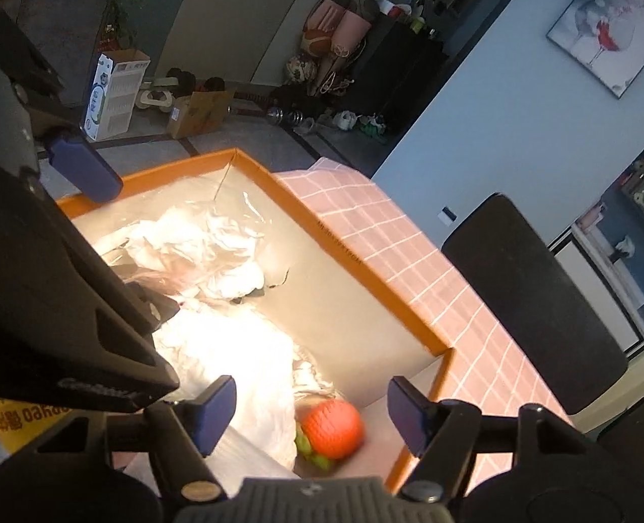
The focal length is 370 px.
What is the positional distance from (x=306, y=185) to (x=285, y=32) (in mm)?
2269

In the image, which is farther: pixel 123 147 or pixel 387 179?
pixel 387 179

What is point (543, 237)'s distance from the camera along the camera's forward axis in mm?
1580

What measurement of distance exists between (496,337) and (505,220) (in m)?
0.198

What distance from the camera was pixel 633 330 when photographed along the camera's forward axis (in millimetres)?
1385

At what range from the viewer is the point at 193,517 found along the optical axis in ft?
0.145

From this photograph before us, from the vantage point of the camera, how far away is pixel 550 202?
1.523m

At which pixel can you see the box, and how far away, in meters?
[353, 265], 0.258 meters

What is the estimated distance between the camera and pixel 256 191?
27.0 centimetres

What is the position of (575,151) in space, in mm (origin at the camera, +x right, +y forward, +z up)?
(1155, 1387, 527)

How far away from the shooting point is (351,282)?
0.262 m

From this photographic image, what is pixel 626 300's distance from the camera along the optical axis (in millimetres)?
1425

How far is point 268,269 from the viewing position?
0.284 m

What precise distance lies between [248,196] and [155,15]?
1885mm

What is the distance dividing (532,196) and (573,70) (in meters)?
0.662

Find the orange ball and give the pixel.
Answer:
(335, 430)

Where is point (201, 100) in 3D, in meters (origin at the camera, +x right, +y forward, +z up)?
(-0.564, 1.606, 0.772)

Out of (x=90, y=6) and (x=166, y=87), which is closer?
(x=90, y=6)
